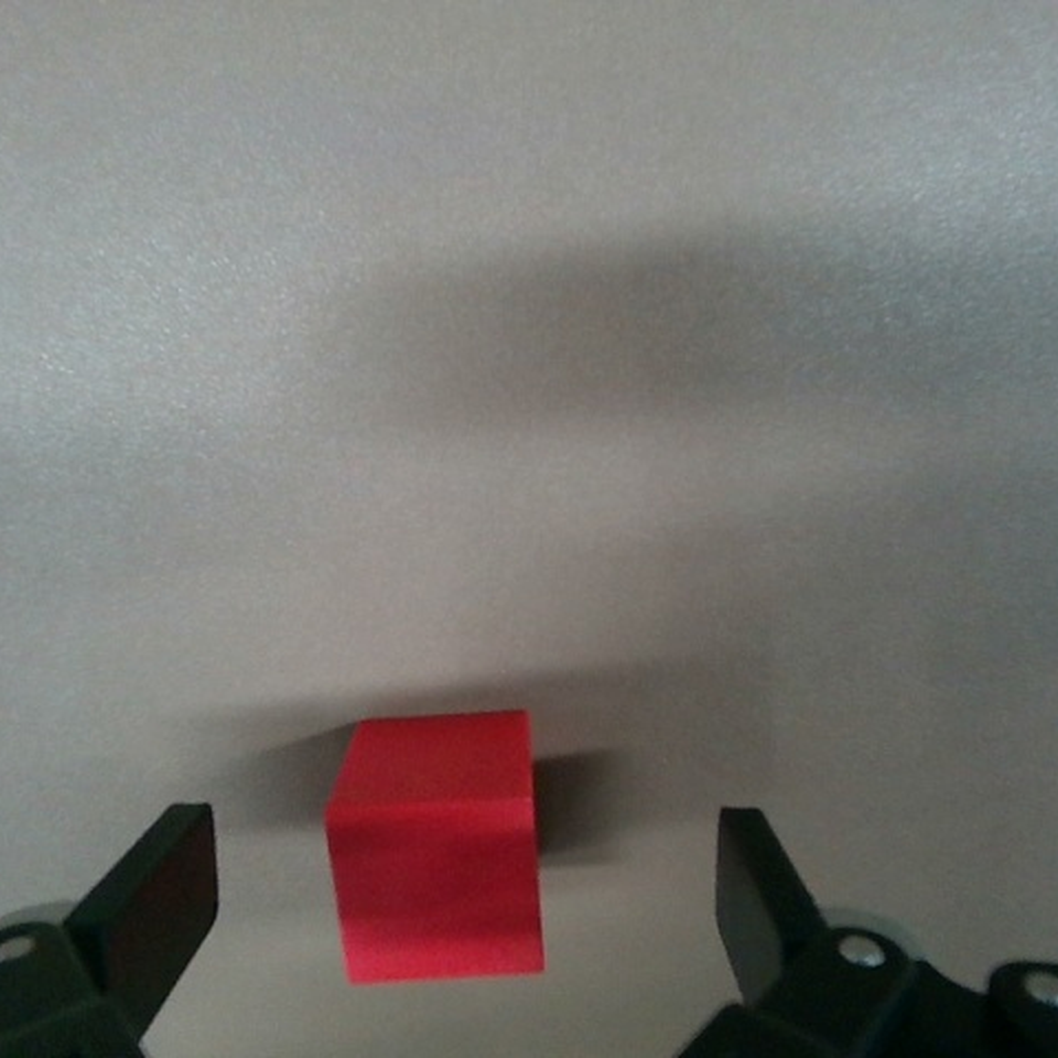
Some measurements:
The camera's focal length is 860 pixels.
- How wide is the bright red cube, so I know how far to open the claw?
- 33mm.
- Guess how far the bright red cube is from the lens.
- 135mm.
